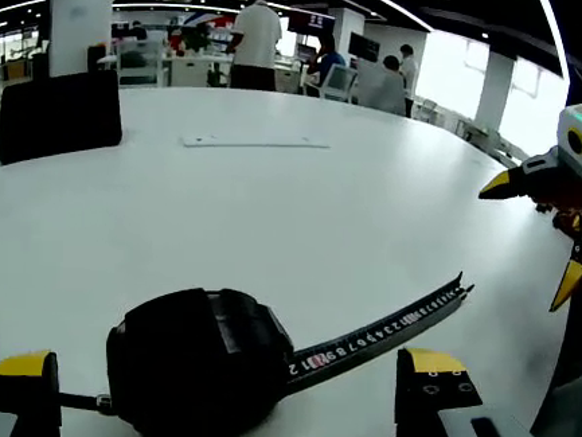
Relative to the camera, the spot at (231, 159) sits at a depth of 42 cm.
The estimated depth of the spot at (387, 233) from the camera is 34 cm.
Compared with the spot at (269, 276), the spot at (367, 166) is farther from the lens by 30 cm.
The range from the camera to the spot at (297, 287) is 23 cm.
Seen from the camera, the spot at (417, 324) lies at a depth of 22 cm.
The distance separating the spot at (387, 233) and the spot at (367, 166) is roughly 23 cm.
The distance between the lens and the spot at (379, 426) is 14 cm.
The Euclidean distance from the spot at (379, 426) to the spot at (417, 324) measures 10 cm.
